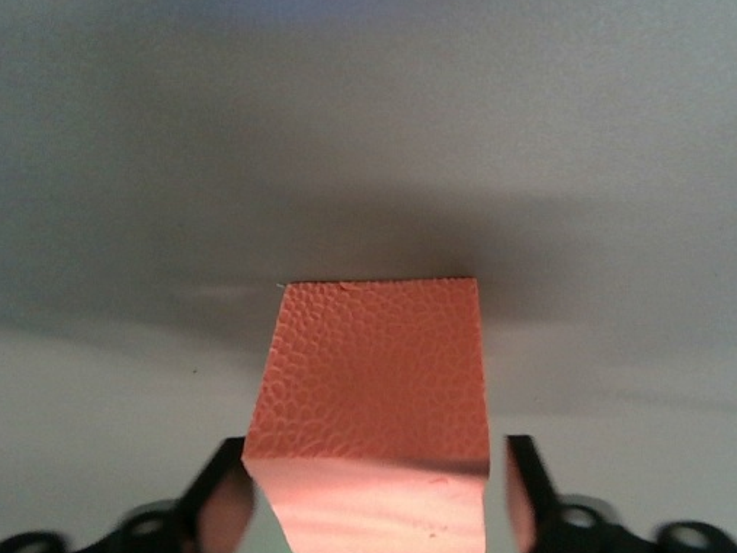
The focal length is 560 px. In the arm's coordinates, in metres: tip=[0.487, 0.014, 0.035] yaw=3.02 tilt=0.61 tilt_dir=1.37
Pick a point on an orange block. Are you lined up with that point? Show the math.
Orange block: pixel (365, 456)
Going straight down, the gripper lands at: (379, 456)
Offset right in the image ≈ -0.002 m
Offset up in the image ≈ 0.022 m
Image right, in the arm's axes = (cos(yaw), sin(yaw)) = (cos(3.02), sin(3.02)) = (-0.993, 0.121)
Image up, in the arm's axes = (-sin(yaw), cos(yaw)) = (-0.121, -0.993)
Move = offset right · image right + offset up · image up = -0.002 · (-0.993, 0.121) + 0.022 · (-0.121, -0.993) = (-0.001, -0.022) m
New position = tip + move = (0.487, 0.014) + (-0.001, -0.022) = (0.486, -0.008) m
Distance to move = √((-0.001)² + (-0.022)²) = 0.022 m
Lined up (within 0.02 m)? 0.022 ≥ 0.02, so no
